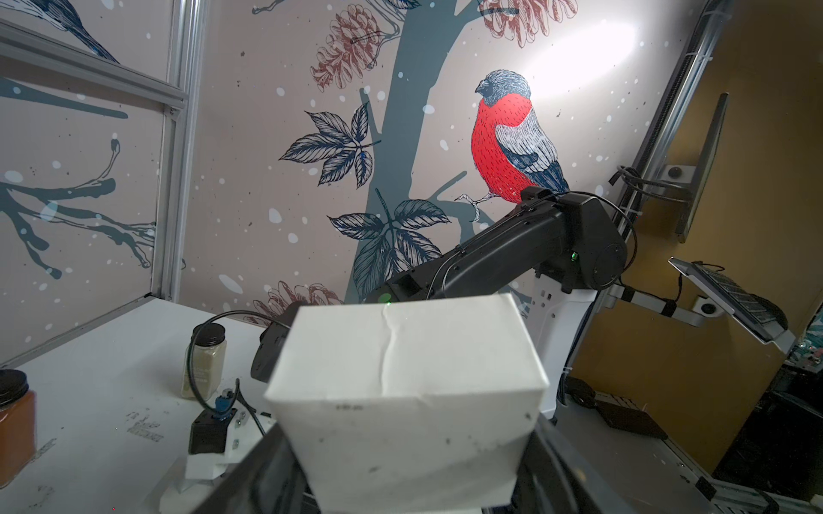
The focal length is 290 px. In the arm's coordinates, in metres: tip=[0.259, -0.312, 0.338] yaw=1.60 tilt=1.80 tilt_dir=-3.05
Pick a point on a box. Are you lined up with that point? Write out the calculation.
Box: at (404, 393)
Spot straight below the gripper: (410, 414)
Offset right in the image ~ -0.007 m
Offset up in the image ~ -0.023 m (measured in the arm's xy plane; from this camera angle, the point appears above the landing spot)
Image right, in the arm's axes = (cos(yaw), sin(yaw)) = (cos(1.60), sin(1.60)) = (-0.029, 1.000)
Image up, in the arm's axes = (-sin(yaw), cos(yaw)) = (-1.000, -0.029)
Move = offset right * image right + offset up * image up = -0.007 * (-0.029, 1.000) + (-0.023) * (-1.000, -0.029) = (0.023, -0.006) m
New position = tip + move = (0.259, -0.312) + (0.023, -0.006) = (0.282, -0.318) m
Distance to move = sqrt(0.023**2 + (-0.006)**2) = 0.024 m
Lined up (within 0.02 m)? 0.024 >= 0.02, so no
